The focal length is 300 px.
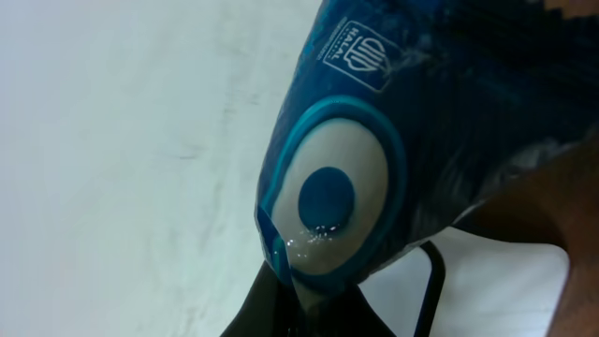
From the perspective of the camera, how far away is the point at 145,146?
17.5 cm

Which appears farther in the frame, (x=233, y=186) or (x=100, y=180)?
(x=233, y=186)

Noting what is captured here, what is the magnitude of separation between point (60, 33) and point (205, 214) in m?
0.128

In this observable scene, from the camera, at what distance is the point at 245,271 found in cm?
25.0

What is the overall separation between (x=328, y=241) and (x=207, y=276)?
0.660 ft

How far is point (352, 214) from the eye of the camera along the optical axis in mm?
72

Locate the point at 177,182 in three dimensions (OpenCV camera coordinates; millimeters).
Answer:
(-76, 9, 193)

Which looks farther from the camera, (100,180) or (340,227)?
(100,180)

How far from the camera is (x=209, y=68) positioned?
0.166 m

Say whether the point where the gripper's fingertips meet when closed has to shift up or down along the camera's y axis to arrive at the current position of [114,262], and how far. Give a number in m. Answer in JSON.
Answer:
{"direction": "down", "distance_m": 0.031}

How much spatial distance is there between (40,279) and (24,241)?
0.034 metres

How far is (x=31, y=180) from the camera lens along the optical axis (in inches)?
6.58

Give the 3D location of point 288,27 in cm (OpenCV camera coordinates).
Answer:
(-0.4, -7.6, 16.5)

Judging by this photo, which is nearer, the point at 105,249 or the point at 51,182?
the point at 51,182

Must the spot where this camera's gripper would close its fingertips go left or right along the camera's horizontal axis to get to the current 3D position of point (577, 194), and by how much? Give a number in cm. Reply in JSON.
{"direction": "right", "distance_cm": 13.5}

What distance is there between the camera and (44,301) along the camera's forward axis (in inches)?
8.31

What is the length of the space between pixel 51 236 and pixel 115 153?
7.2 cm

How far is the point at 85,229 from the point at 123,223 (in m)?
0.022

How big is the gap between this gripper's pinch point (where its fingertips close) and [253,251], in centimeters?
15.6

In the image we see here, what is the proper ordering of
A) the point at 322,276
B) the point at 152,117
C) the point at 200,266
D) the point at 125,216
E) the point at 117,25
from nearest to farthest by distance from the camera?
the point at 322,276
the point at 117,25
the point at 152,117
the point at 125,216
the point at 200,266

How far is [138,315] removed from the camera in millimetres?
242

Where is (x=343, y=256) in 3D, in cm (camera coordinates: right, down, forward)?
(1.1, 2.1, 7.1)

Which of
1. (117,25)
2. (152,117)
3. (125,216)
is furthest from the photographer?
(125,216)

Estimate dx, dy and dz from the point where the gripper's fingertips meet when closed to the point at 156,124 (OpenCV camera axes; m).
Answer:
(-0.079, -0.059, 0.076)

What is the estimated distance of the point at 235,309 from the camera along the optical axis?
0.889 feet

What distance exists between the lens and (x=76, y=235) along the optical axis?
19.0cm

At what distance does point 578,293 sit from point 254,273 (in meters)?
0.205
